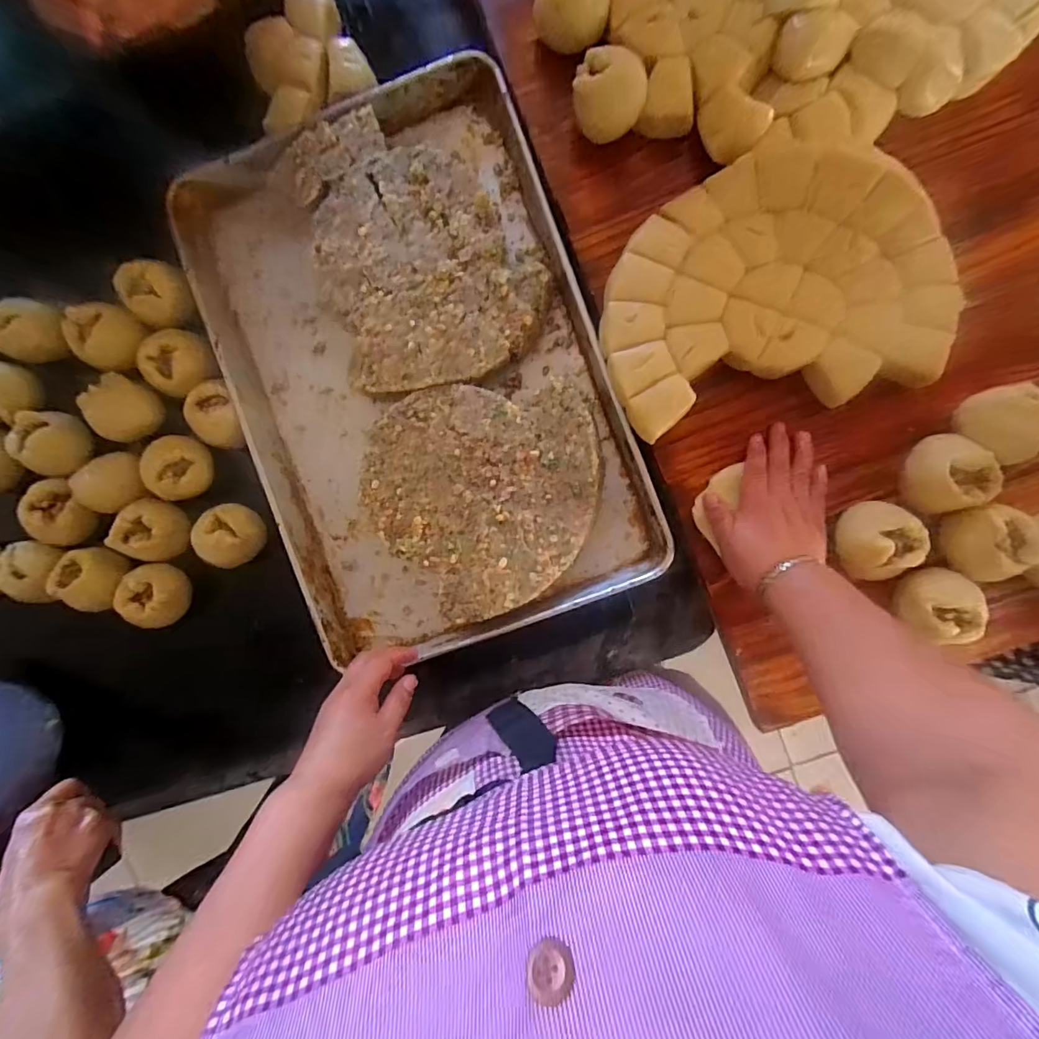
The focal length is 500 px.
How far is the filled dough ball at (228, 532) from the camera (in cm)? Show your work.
Edges: (190, 536), (267, 536)
Actual size ≈ 9.2 cm
Apparent size = 267 - 190 = 77 px
Distance = focal length × actual size / apparent size = 500 × 9.2 / 77 = 59.7 cm
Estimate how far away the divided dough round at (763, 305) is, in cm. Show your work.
Edges: (601, 321), (952, 249)
Actual size ≈ 35.9 cm
Apparent size = √((952 - 601)² + (321 - 249)²) = 358 px
Distance = focal length × actual size / apparent size = 500 × 35.9 / 358 = 50.1 cm
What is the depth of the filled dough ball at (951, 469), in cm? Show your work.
Edges: (900, 474), (1003, 475)
Actual size ≈ 10.2 cm
Apparent size = √((1003 - 900)² + (475 - 474)²) = 103 px
Distance = focal length × actual size / apparent size = 500 × 10.2 / 103 = 49.5 cm
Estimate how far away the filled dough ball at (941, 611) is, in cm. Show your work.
Edges: (892, 606), (988, 606)
Actual size ≈ 9.5 cm
Apparent size = 988 - 892 = 96 px
Distance = focal length × actual size / apparent size = 500 × 9.5 / 96 = 49.5 cm
